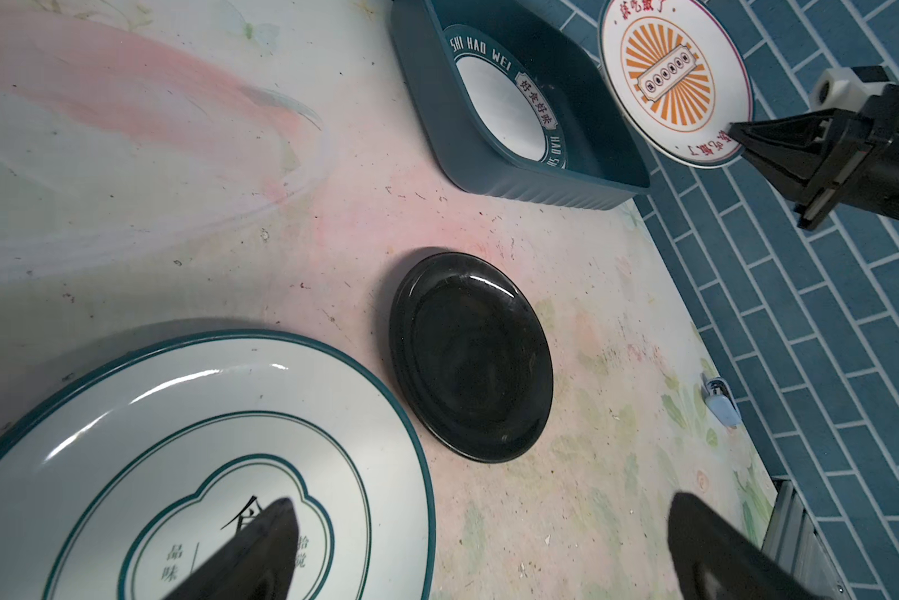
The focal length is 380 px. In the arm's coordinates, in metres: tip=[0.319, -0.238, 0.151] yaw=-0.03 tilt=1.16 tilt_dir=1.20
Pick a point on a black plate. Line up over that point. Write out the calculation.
Black plate: at (471, 361)
Where the gripper would land: (298, 538)
Error right in the picture ≈ 0.098 m
Error up in the picture ≈ 0.109 m
Picture right, in the arm's axes = (cos(yaw), sin(yaw)) = (cos(-0.03), sin(-0.03)) = (1.000, -0.030)
Picture up, in the arm's axes = (-sin(yaw), cos(yaw)) = (0.030, 1.000)
Move = error right × picture right + error up × picture up = 0.098 × (1.000, -0.030) + 0.109 × (0.030, 1.000) = (0.101, 0.106) m
Target = tip + move = (0.319, -0.238) + (0.101, 0.106) = (0.420, -0.132) m
Length of the move = √(0.101² + 0.106²) = 0.146 m
Lined up already (within 0.02 m)? 0.146 ≥ 0.02, so no
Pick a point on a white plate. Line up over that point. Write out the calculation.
White plate: at (222, 422)
Where the gripper would land: (298, 538)
Error right in the picture ≈ -0.046 m
Error up in the picture ≈ 0.044 m
Picture right, in the arm's axes = (cos(yaw), sin(yaw)) = (cos(-0.03), sin(-0.03)) = (1.000, -0.030)
Picture up, in the arm's axes = (-sin(yaw), cos(yaw)) = (0.030, 1.000)
Move = error right × picture right + error up × picture up = -0.046 × (1.000, -0.030) + 0.044 × (0.030, 1.000) = (-0.045, 0.045) m
Target = tip + move = (0.319, -0.238) + (-0.045, 0.045) = (0.274, -0.193) m
Length of the move = √((-0.045)² + 0.045²) = 0.064 m
Lined up already (within 0.02 m)? 0.064 ≥ 0.02, so no
